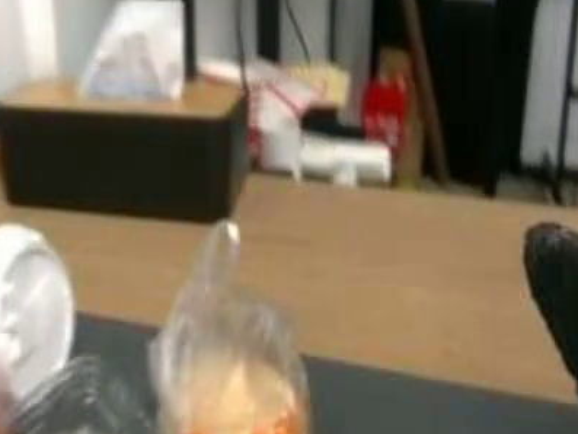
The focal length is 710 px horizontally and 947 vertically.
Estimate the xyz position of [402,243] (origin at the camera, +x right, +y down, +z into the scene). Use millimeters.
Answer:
(91, 17, 613)

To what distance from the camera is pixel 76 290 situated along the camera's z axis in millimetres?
547

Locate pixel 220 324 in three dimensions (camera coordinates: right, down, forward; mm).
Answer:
(-38, 44, 385)

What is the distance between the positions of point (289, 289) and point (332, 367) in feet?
0.298

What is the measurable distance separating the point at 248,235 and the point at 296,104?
1.883 ft

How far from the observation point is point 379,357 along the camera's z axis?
1.593 feet

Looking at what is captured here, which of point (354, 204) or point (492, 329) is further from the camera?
point (354, 204)

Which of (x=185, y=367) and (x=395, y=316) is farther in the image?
(x=395, y=316)

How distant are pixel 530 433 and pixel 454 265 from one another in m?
0.166

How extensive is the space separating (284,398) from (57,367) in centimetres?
14.8

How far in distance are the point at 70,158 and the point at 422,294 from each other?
326mm

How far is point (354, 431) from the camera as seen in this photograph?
0.427m

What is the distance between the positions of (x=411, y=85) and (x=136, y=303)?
7.206 ft

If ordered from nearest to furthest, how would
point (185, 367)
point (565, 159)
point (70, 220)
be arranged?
point (185, 367)
point (70, 220)
point (565, 159)

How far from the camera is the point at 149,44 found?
643 mm

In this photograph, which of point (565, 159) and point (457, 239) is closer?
point (457, 239)

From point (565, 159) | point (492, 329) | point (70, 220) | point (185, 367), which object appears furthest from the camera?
point (565, 159)

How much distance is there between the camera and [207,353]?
14.85 inches

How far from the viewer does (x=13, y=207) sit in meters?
0.658

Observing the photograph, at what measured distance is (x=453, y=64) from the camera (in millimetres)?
2589

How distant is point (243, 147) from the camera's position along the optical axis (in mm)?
698

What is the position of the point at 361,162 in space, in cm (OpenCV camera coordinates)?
(11.1, -6.5, 116.3)

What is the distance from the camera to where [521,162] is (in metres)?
2.627
